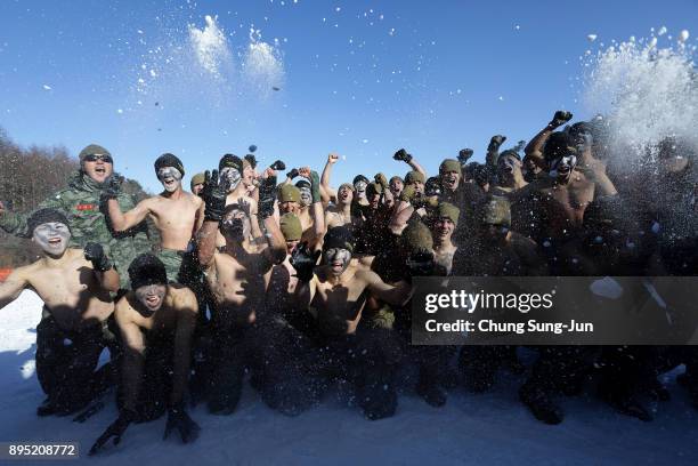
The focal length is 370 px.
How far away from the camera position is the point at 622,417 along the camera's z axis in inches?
108

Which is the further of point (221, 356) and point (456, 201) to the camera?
point (456, 201)

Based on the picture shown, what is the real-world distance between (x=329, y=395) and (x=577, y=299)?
2194 millimetres

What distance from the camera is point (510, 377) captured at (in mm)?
3373

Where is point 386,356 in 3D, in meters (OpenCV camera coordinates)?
(0.31, 1.02, 3.06)

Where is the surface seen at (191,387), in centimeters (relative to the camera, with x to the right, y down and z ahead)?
(-138, 135, 323)

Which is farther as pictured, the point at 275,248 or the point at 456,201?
the point at 456,201

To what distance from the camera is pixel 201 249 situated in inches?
120

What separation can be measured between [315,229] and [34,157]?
22842 mm

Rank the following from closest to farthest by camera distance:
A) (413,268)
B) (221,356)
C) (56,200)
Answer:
(413,268), (221,356), (56,200)

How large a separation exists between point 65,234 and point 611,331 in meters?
4.46

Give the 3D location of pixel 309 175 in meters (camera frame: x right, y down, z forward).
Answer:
(-0.51, -0.74, 4.77)

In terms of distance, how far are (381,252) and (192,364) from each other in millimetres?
2084

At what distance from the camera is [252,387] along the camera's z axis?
11.1 ft

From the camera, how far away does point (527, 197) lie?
360 centimetres

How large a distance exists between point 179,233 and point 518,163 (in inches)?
158

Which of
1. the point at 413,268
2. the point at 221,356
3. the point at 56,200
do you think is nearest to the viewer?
the point at 413,268

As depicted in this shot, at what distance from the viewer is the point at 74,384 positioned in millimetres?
3123

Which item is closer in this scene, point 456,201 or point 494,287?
point 494,287

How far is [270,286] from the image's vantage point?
3414 millimetres

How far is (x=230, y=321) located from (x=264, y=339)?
324mm

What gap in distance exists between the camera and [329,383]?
3307 mm

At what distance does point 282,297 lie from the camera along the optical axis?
3492mm
